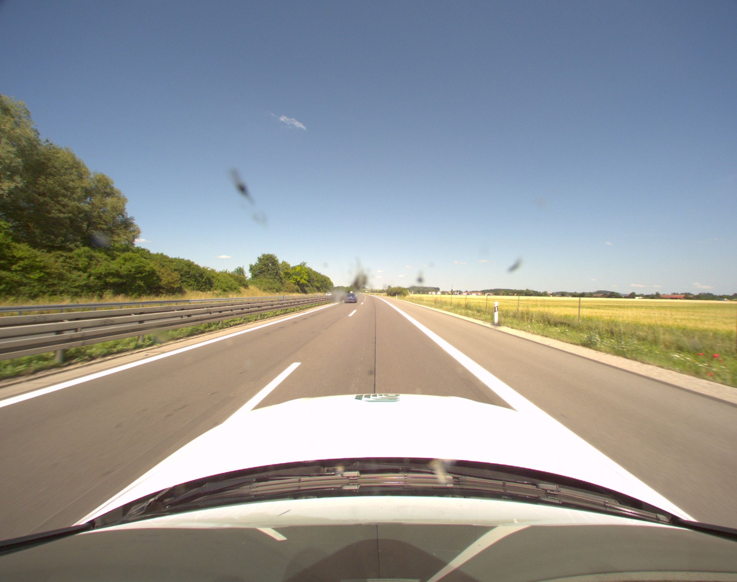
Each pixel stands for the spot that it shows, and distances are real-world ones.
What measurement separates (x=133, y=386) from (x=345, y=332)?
634cm

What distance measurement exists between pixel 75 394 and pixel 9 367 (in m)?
2.34

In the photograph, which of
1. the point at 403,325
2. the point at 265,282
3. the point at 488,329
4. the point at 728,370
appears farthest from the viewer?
the point at 265,282

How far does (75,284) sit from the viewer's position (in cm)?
2317

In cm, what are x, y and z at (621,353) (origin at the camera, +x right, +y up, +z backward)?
(602, -154, -670)

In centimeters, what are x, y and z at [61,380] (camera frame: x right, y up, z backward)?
(-572, -166, -506)

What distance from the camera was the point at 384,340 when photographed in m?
8.66

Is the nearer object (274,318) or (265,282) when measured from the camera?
(274,318)

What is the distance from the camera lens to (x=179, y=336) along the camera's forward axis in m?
9.38

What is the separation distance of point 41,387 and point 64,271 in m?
27.6

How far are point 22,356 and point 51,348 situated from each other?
446 mm

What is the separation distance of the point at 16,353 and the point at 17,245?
82.2 ft

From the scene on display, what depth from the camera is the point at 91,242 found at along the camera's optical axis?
30.0m

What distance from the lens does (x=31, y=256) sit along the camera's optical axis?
66.7 ft

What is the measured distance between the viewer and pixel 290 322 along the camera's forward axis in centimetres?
1469

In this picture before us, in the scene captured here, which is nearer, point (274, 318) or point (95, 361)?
point (95, 361)

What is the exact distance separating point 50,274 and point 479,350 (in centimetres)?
3198

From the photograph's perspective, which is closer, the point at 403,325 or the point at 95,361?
the point at 95,361

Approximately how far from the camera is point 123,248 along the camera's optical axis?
108 ft

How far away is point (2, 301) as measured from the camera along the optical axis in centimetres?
1841

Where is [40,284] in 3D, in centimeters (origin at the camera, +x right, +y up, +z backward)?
(-2531, 40, -2092)

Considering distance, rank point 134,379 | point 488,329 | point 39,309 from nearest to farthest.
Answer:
1. point 134,379
2. point 488,329
3. point 39,309

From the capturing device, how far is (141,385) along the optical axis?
4669 mm
